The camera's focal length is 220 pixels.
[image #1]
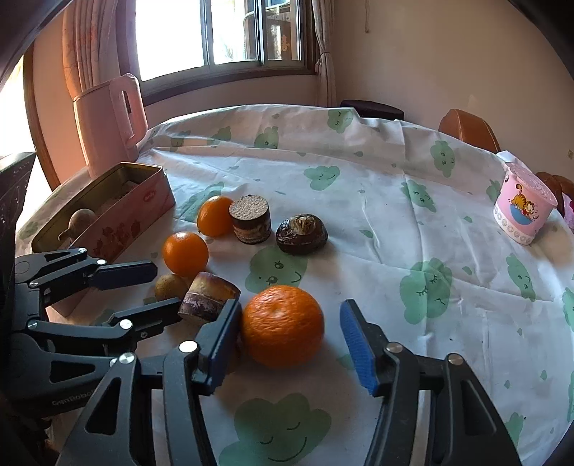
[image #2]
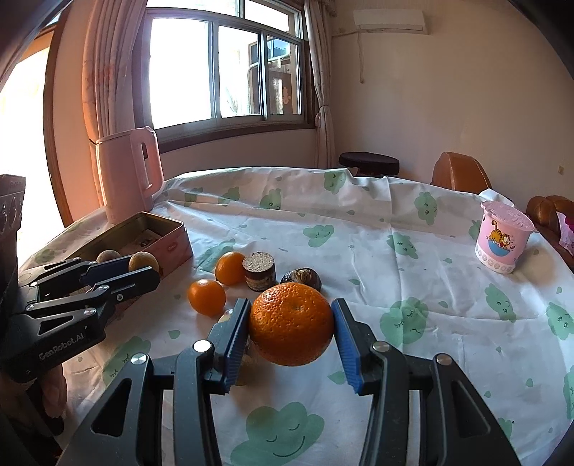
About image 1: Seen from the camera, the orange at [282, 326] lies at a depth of 97 mm.
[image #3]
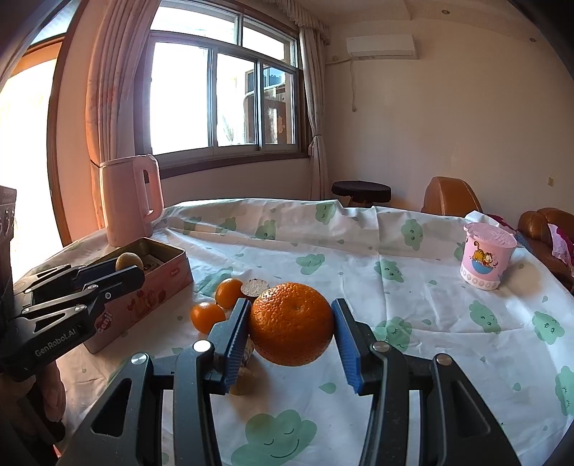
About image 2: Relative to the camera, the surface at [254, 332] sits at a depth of 102 mm.
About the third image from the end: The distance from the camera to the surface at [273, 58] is 1346 mm.
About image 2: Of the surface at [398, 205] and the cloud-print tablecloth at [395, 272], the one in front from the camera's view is the cloud-print tablecloth at [395, 272].
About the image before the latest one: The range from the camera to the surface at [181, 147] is 1136 mm.
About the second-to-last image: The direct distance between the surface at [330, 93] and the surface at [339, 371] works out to 2686 mm.
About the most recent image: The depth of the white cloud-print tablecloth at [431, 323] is 204 mm.
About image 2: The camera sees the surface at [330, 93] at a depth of 2040 mm.
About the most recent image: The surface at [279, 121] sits 1965 mm from the camera.
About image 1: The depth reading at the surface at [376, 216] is 204 mm.
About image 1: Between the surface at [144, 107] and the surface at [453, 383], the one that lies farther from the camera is the surface at [144, 107].
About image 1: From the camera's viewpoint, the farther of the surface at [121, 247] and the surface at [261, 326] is the surface at [121, 247].
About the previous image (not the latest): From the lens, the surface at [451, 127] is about 1511 mm away.
